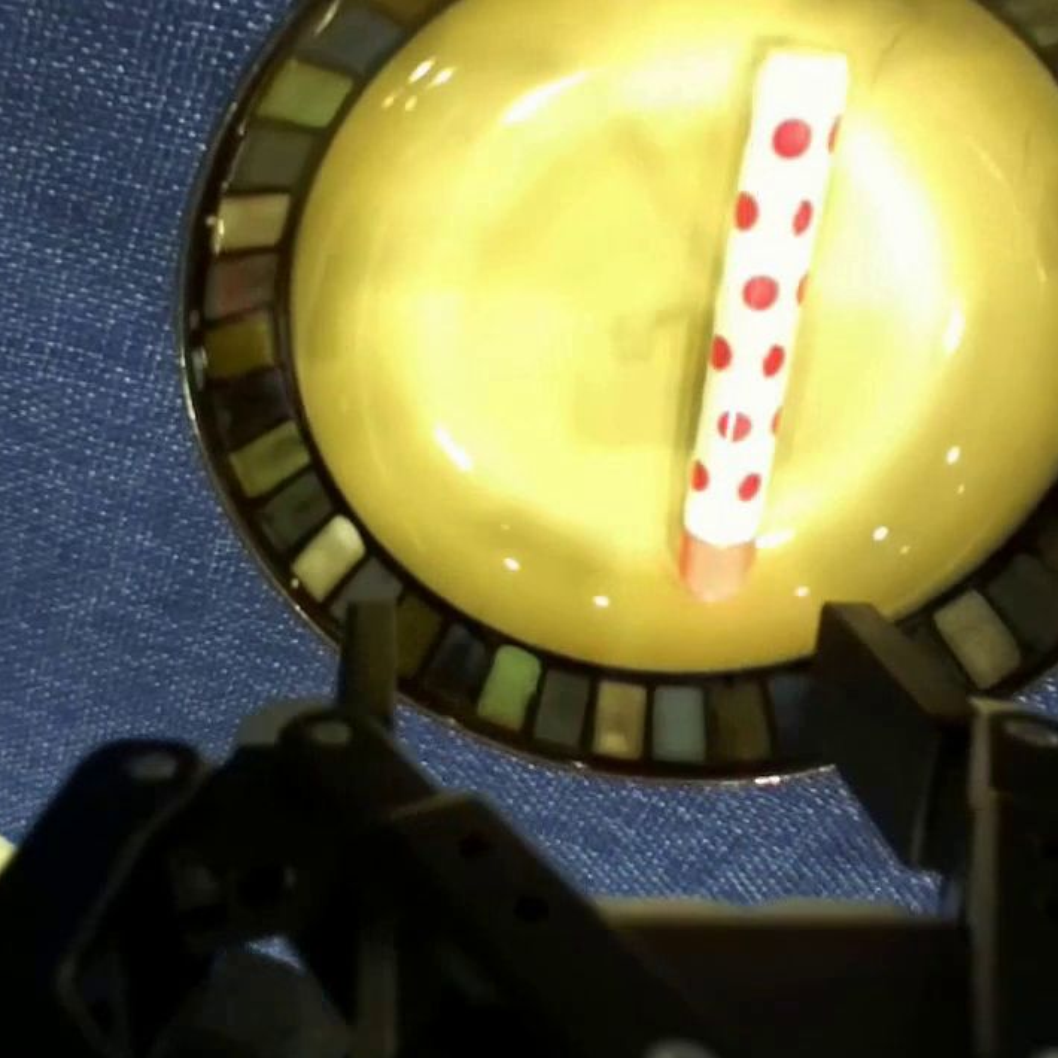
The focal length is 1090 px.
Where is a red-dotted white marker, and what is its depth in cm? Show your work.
Pixel: (800, 87)
Edge pixels: (714, 316), (796, 332)
Apparent size = √((796 - 714)² + (332 - 316)²) = 84 px
Physical size ≈ 1.8 cm
Distance from the camera = focal length × physical size / apparent size = 1090 × 1.8 / 84 = 23.4 cm
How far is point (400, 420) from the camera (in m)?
0.26
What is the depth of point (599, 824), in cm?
35.3
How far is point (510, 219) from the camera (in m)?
0.24
